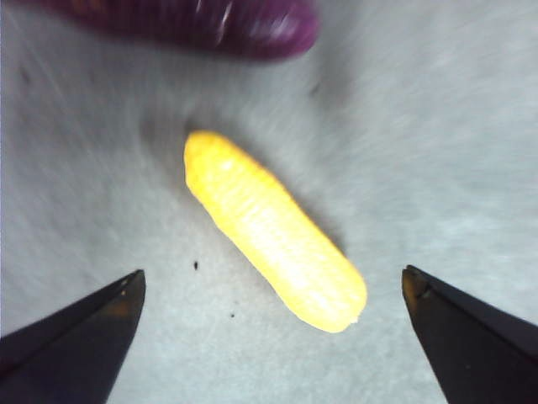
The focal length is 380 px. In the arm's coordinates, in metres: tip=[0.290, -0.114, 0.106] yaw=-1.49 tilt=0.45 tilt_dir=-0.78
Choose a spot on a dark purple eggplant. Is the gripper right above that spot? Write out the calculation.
Dark purple eggplant: at (249, 29)
Spot straight below the gripper: (219, 237)
Error right in the picture ≈ 0.010 m
Error up in the picture ≈ 0.106 m
Picture right, in the arm's axes = (cos(yaw), sin(yaw)) = (cos(-1.49), sin(-1.49)) = (0.081, -0.997)
Picture up, in the arm's axes = (-sin(yaw), cos(yaw)) = (0.997, 0.081)
Move = error right × picture right + error up × picture up = 0.010 × (0.081, -0.997) + 0.106 × (0.997, 0.081) = (0.106, -0.001) m
New position = tip + move = (0.290, -0.114) + (0.106, -0.001) = (0.396, -0.115) m
Length of the move = √(0.106² + (-0.001)²) = 0.106 m
Lined up (within 0.02 m)? 0.106 ≥ 0.02, so no
